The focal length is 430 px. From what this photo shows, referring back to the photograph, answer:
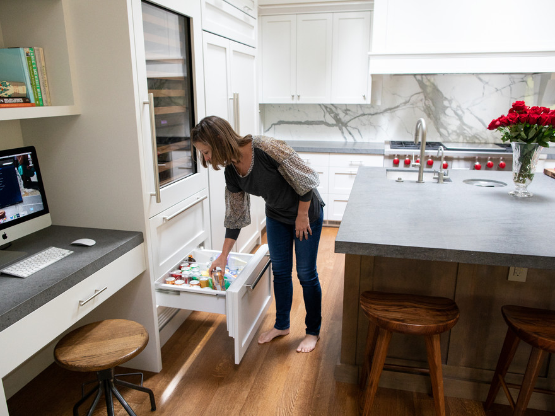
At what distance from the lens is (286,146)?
2.00m

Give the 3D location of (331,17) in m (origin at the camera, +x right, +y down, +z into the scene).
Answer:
(0.51, -1.79, 4.05)

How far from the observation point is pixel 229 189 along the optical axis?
214 cm

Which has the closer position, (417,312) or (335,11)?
(417,312)

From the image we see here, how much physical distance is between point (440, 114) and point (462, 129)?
266mm

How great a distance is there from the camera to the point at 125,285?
2010 millimetres

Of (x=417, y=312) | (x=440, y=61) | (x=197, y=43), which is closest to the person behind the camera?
(x=417, y=312)

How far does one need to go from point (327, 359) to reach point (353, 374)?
0.23m

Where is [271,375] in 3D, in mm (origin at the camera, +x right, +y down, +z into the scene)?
(-30, 845, 2164)

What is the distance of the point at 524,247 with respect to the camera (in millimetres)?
1478

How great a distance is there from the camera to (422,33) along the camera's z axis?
3670mm

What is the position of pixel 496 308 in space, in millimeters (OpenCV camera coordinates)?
(945, 435, 1852)

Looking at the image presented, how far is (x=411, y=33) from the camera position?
3684 millimetres

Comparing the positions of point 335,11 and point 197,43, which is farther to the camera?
point 335,11

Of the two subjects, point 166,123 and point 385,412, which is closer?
point 385,412

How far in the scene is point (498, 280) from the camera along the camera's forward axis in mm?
1815

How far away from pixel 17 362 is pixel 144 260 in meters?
0.75

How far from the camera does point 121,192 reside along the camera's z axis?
6.49ft

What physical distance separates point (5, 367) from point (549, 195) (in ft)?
8.13

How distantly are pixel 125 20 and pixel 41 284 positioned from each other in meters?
1.09

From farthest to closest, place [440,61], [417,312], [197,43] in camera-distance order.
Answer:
[440,61]
[197,43]
[417,312]

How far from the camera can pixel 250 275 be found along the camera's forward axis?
86.1 inches

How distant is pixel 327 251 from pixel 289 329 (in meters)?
1.35
